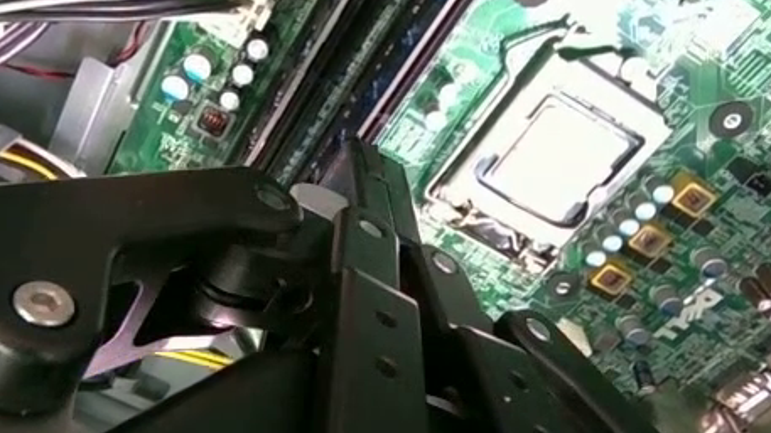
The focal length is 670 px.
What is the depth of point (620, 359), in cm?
25.2
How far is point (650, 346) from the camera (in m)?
0.247
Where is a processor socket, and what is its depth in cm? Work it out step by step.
Position in the image: (566, 130)
Edges: (496, 248), (613, 53)
Size in the image = sqrt((613 - 496)^2 + (248 - 53)^2) = 227 px
Actual size ≈ 7.1 cm
Distance = focal length * actual size / size in the image = 670 * 7.1 / 227 = 21.0 cm
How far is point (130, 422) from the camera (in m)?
0.069
